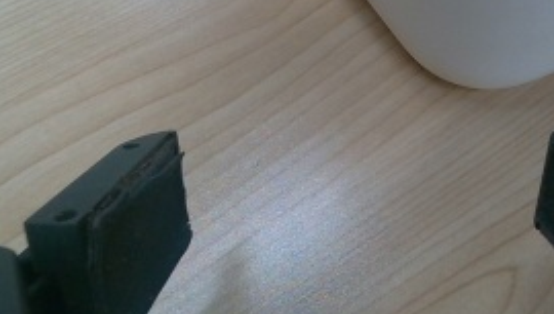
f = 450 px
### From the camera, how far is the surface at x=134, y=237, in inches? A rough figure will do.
3

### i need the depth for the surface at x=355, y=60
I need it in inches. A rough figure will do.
6

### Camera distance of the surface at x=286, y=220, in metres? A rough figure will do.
0.14

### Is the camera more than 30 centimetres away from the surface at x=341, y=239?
No.

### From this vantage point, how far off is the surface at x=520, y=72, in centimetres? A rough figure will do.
13

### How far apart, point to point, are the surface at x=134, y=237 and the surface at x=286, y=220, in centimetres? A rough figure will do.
6

